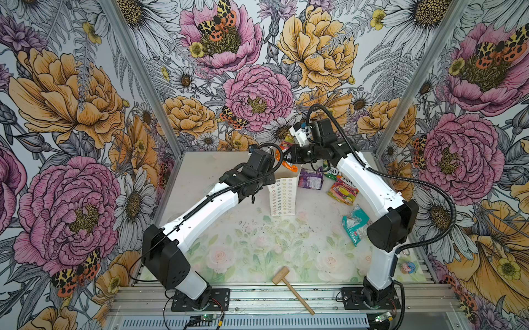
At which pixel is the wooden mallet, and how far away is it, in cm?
(281, 274), 79.3 cm
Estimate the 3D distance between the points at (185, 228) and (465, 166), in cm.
91.2
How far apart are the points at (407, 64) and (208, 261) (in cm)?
117.9
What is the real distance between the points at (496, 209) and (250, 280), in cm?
83.0
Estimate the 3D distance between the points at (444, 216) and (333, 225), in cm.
42.0
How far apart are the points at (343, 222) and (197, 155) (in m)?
0.875
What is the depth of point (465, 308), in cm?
73.1
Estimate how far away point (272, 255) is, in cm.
86.2
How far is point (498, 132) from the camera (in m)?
0.623
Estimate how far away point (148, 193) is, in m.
0.973
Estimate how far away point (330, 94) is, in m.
1.007
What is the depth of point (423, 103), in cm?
92.0
